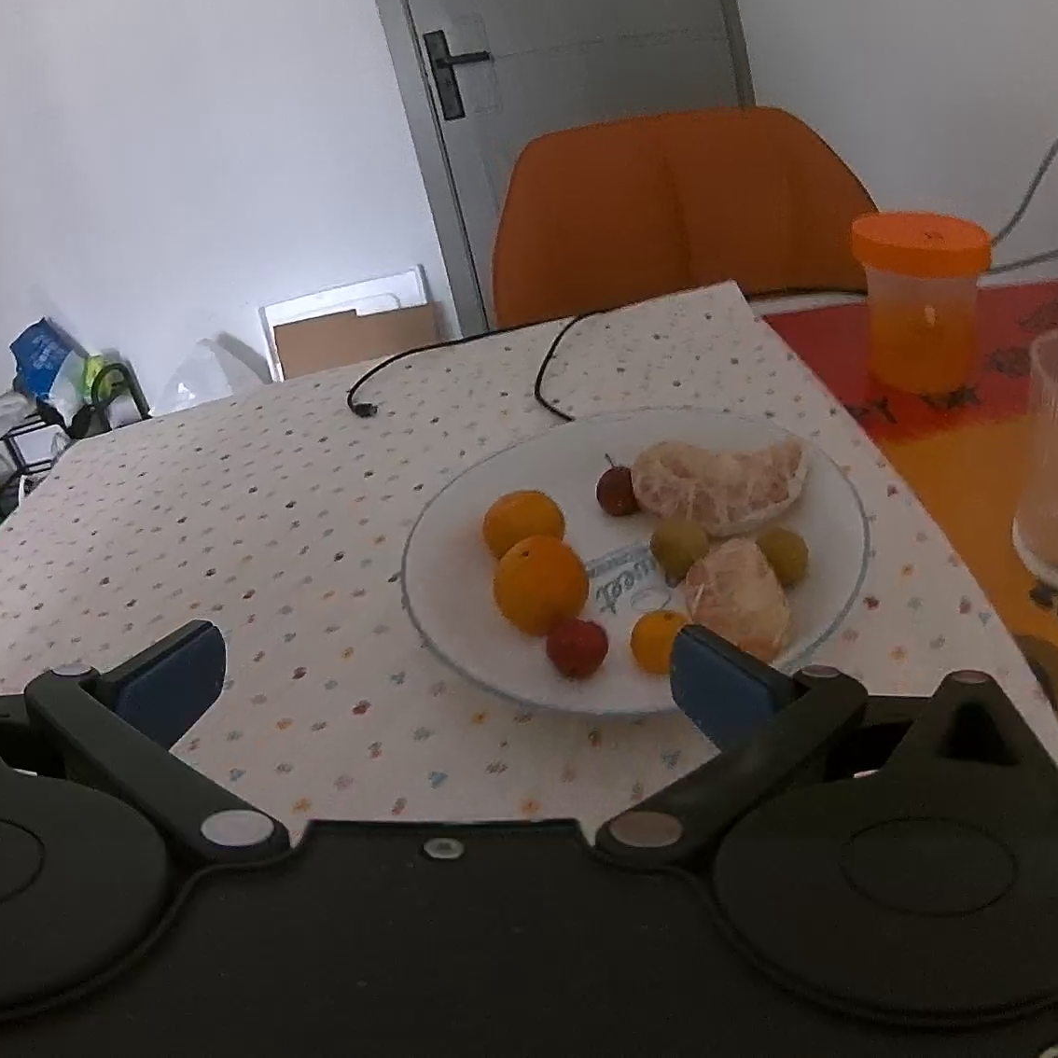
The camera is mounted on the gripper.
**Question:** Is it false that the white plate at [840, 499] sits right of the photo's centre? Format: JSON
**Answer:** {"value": "no"}

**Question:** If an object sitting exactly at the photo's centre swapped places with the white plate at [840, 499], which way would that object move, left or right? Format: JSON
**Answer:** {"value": "right"}

